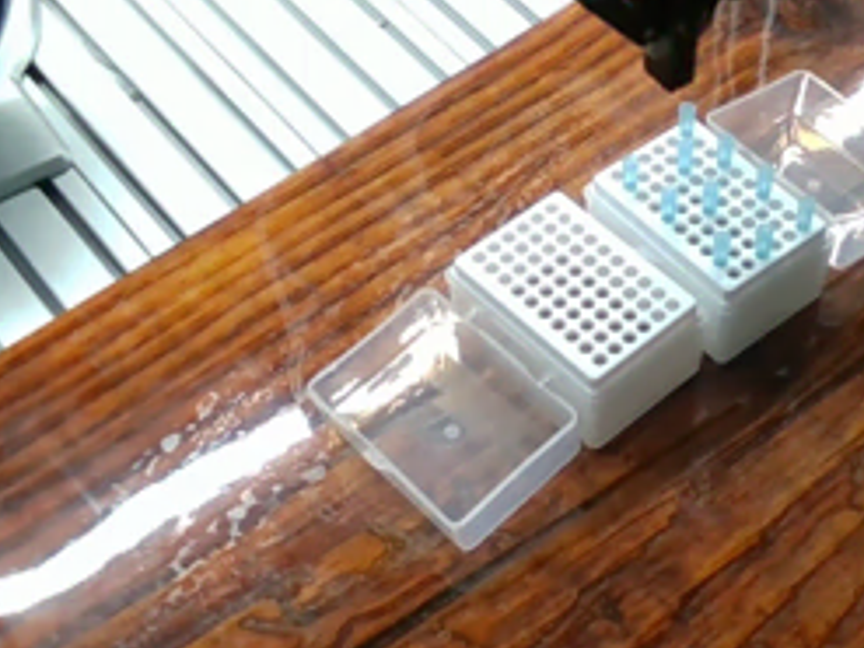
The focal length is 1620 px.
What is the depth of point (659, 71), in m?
0.747
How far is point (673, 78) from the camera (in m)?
0.750
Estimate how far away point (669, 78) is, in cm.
74.9
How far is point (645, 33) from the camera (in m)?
0.709
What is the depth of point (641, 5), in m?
0.716
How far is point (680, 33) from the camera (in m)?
0.727
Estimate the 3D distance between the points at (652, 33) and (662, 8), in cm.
1.2
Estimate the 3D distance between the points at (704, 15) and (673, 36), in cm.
1.8
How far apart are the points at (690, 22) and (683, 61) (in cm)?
2.2
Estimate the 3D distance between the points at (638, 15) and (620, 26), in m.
0.009
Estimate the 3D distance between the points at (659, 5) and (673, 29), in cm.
1.5
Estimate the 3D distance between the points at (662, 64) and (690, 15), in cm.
2.9
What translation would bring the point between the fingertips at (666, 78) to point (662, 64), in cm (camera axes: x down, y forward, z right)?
-0.3, -2.1, -0.2
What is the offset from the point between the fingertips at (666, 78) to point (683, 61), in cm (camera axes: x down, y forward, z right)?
-0.5, -1.9, 0.8
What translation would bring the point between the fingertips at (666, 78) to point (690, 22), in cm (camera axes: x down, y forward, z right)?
-1.9, -3.5, 1.1
